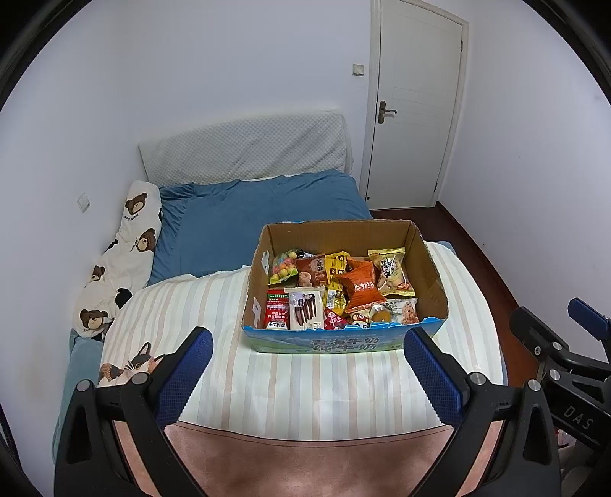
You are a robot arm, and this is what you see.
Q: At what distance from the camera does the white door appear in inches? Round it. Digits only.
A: 55
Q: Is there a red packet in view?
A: yes
